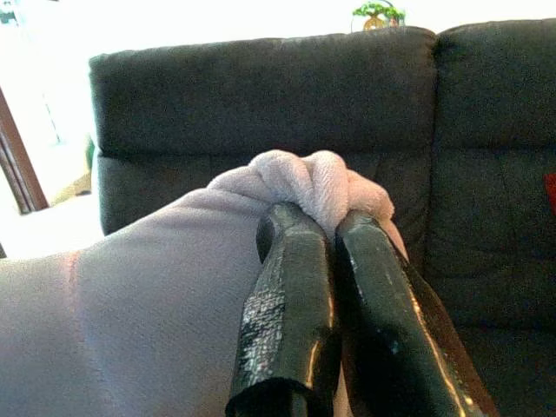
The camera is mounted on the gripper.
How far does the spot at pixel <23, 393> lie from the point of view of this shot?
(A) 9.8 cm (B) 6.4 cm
(A)
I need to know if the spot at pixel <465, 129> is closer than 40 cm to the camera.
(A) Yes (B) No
(B)
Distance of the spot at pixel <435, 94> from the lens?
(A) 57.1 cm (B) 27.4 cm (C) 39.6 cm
(A)
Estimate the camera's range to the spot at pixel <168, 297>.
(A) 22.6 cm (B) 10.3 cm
(B)
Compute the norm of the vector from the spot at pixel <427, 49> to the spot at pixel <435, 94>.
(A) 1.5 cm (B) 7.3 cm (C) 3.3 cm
(B)
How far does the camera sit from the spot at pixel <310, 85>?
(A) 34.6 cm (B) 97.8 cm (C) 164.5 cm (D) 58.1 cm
(D)
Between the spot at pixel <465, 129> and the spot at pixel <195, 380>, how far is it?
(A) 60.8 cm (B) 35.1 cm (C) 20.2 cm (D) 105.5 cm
(A)
